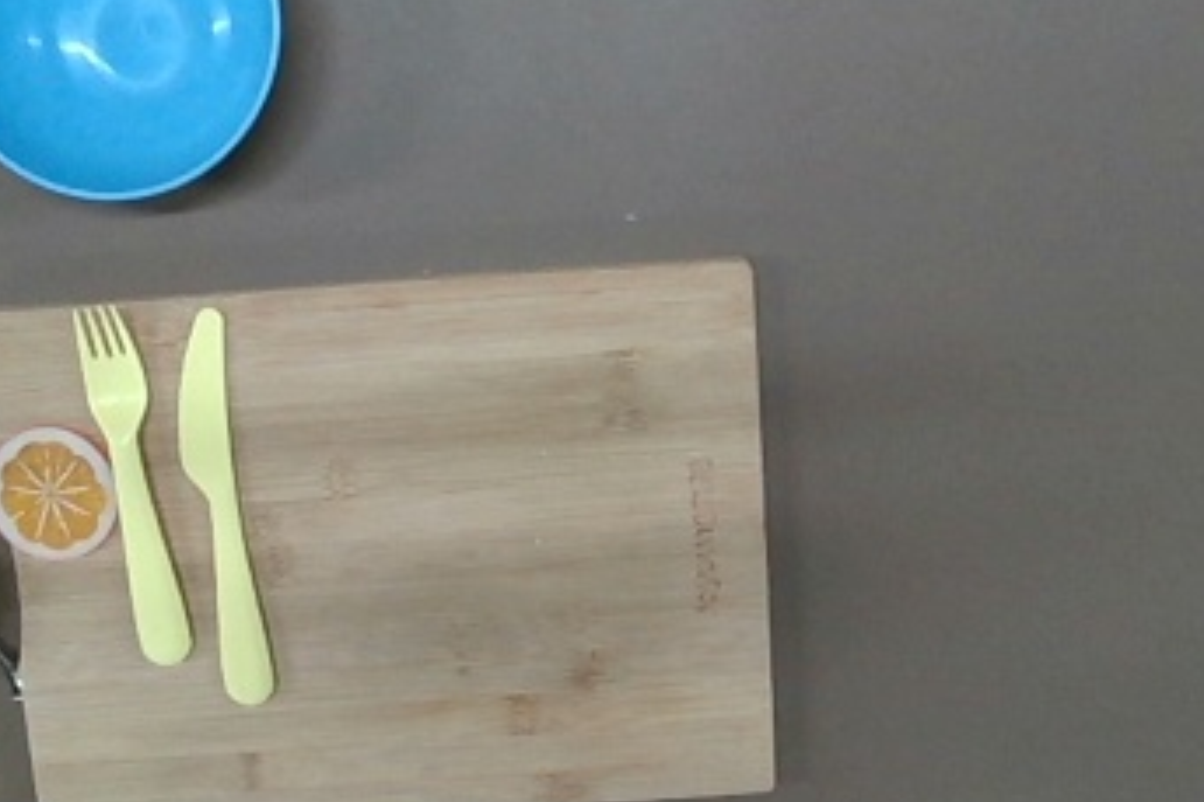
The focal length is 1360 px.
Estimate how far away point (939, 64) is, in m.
0.57
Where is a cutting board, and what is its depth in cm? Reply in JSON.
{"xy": [502, 471], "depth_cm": 58.1}
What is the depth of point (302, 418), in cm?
57.7
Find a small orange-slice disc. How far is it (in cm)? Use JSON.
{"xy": [50, 488], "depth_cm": 57.7}
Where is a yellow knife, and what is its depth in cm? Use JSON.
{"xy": [204, 422], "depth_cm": 57.3}
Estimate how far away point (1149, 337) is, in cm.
58.3
